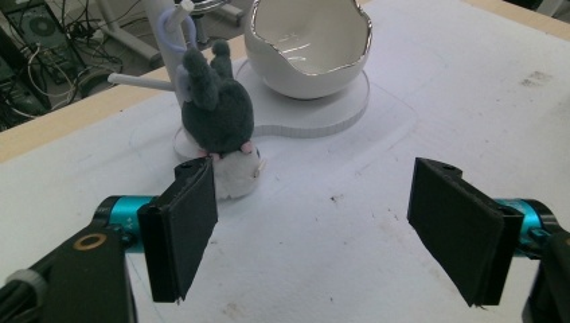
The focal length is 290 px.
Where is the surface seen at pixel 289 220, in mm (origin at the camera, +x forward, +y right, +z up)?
(260, 4, -52)

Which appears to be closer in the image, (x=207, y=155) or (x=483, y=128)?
(x=207, y=155)

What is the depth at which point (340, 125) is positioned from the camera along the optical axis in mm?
321

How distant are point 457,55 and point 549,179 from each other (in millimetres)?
218

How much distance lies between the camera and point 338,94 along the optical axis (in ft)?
1.135

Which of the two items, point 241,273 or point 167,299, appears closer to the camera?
point 167,299

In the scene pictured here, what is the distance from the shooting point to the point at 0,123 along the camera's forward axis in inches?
44.32

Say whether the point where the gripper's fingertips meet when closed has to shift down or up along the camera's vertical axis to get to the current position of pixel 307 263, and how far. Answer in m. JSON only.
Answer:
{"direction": "down", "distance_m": 0.075}

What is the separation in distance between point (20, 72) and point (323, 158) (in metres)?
1.397

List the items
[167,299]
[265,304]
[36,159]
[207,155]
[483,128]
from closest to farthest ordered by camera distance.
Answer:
[167,299], [265,304], [207,155], [36,159], [483,128]

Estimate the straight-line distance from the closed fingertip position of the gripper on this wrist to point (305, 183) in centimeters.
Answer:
17.1

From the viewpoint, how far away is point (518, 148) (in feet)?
1.035

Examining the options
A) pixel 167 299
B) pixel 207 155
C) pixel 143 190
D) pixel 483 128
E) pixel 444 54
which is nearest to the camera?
pixel 167 299

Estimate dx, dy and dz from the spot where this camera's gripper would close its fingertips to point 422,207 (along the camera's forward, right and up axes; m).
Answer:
(-0.017, 0.036, -0.008)

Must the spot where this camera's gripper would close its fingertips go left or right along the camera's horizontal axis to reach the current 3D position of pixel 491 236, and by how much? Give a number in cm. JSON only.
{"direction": "right", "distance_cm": 3.9}

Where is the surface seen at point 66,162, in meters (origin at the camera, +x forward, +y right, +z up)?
(0.297, -0.224, -0.001)

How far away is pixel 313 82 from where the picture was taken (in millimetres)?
289

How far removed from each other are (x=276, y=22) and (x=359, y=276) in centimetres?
28.5

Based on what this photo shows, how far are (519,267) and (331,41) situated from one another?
291 millimetres

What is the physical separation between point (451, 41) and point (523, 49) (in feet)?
0.344

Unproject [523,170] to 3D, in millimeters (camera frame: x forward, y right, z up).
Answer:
(298, 245, -9)

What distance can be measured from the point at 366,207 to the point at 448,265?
0.187 metres

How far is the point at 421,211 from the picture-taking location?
97 mm

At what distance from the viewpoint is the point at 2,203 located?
0.877 feet

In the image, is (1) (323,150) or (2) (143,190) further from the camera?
(1) (323,150)

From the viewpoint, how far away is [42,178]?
285mm

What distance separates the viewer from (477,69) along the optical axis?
0.405m
